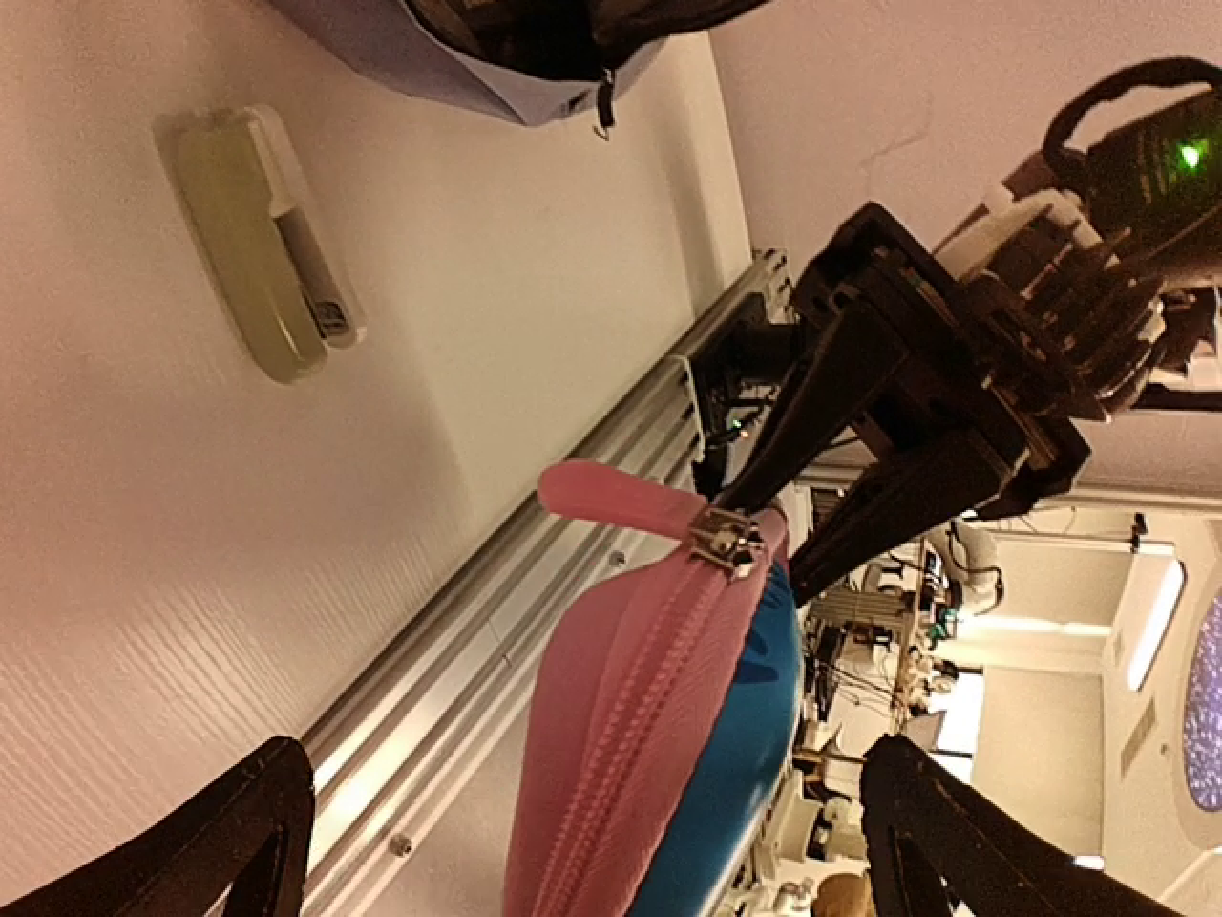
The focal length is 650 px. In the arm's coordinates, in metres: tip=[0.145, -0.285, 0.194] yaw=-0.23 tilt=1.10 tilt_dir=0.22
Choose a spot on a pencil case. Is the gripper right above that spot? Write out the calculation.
Pencil case: pixel (640, 736)
Spot straight below the gripper: (132, 582)
Offset right in the picture ≈ 0.015 m
Offset up in the picture ≈ 0.000 m
Picture right, in the arm's axes = (cos(yaw), sin(yaw)) = (cos(-0.23), sin(-0.23)) = (0.974, -0.228)
Picture up, in the arm's axes = (-sin(yaw), cos(yaw)) = (0.228, 0.974)
Move = offset right × picture right + offset up × picture up = 0.015 × (0.974, -0.228) + 0.000 × (0.228, 0.974) = (0.015, -0.003) m
Target = tip + move = (0.145, -0.285) + (0.015, -0.003) = (0.160, -0.288) m
Distance to move = √(0.015² + (-0.003)²) = 0.015 m
Lined up (within 0.02 m)? 0.015 < 0.02, so yes
